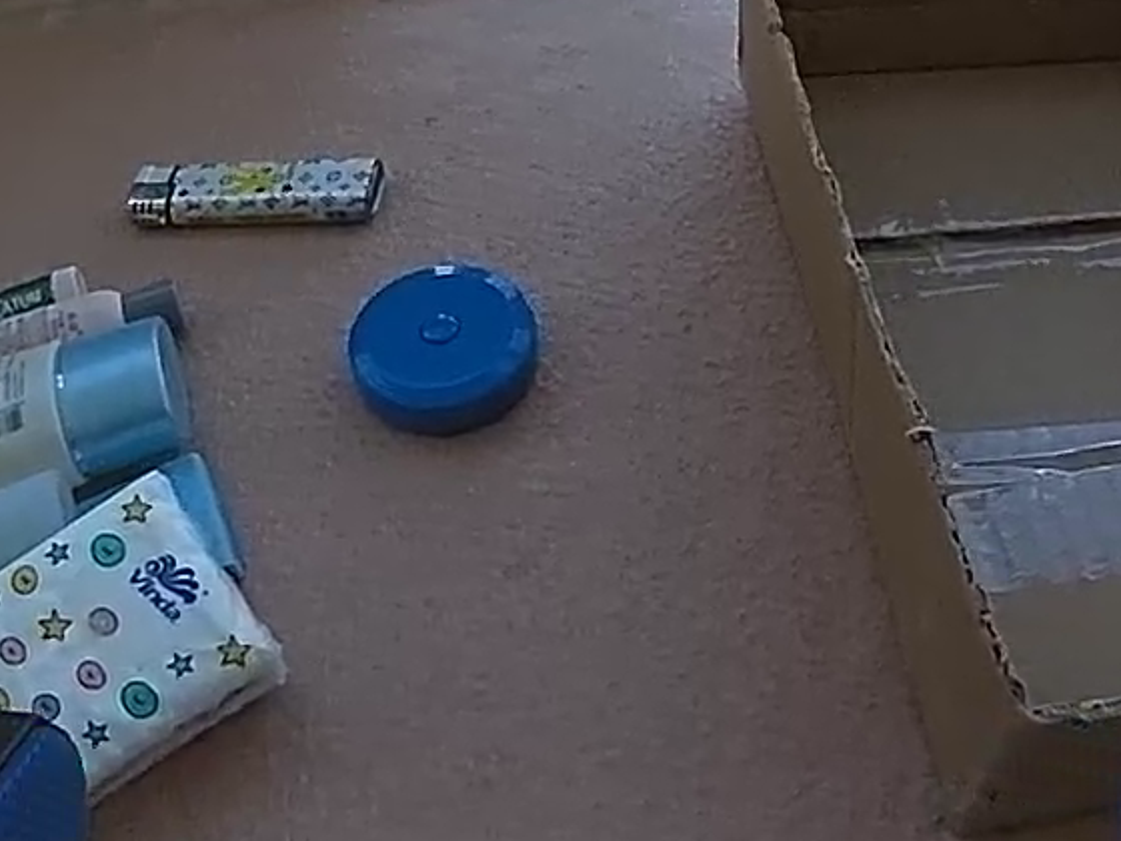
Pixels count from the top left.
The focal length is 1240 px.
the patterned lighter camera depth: 36.3 cm
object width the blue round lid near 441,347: 5.0 cm
